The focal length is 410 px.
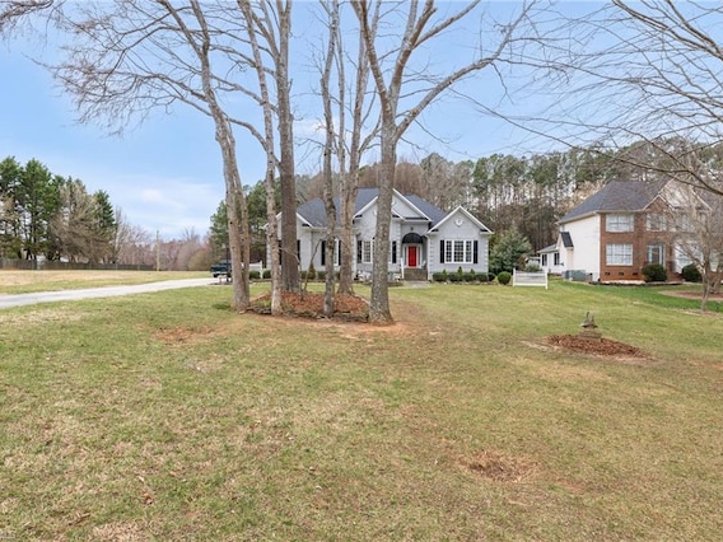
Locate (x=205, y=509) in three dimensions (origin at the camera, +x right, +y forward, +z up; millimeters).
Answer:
(-976, 2568, -1497)

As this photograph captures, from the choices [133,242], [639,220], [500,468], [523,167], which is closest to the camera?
[500,468]

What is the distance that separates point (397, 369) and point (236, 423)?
2.73 meters

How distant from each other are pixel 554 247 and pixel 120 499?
41754mm

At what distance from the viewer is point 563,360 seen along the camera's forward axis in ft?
22.5

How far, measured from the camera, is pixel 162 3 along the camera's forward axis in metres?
8.73

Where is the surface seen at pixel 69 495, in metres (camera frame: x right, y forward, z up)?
(-1.84, 2.60, -1.42)

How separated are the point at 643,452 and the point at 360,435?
102 inches

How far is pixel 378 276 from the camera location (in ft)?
31.6

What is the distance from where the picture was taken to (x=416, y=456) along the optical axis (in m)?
3.45

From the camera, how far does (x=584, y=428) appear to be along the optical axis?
13.5 ft

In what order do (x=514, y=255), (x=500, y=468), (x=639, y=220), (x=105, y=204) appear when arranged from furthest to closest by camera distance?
1. (x=105, y=204)
2. (x=514, y=255)
3. (x=639, y=220)
4. (x=500, y=468)

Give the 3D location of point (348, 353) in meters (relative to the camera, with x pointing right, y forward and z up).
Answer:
(-0.21, 6.63, -1.34)

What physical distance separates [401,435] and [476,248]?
24.1m

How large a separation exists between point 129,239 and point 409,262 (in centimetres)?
4780

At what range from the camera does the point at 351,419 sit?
162 inches

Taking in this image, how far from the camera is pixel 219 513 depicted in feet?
8.34

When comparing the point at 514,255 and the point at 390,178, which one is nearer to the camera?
the point at 390,178

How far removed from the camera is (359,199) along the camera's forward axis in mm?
27852

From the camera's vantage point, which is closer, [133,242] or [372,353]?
[372,353]

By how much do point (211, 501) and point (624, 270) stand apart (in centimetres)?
3338

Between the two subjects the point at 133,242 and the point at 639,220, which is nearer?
the point at 639,220

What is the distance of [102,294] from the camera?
12.3 meters
